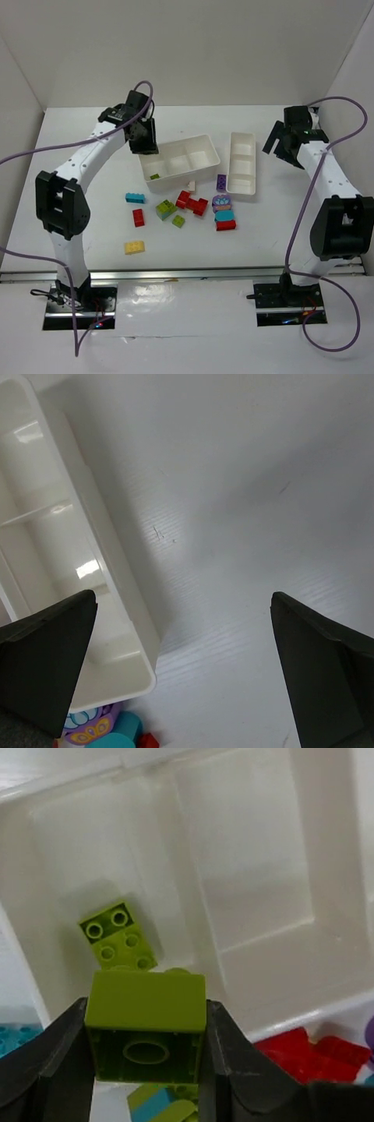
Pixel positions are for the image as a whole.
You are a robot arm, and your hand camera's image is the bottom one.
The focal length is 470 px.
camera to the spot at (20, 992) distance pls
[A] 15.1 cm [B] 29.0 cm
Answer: [B]
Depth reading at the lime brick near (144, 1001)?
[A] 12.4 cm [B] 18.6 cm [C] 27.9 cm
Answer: [A]
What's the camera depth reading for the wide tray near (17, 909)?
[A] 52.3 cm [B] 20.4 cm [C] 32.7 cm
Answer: [B]
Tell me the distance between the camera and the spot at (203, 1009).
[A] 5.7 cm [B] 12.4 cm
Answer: [B]
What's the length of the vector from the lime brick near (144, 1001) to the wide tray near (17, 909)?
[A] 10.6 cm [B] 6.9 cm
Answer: [A]
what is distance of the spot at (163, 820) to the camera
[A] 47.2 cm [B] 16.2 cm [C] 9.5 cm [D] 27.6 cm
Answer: [D]
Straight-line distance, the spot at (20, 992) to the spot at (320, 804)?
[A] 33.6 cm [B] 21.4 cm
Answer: [B]
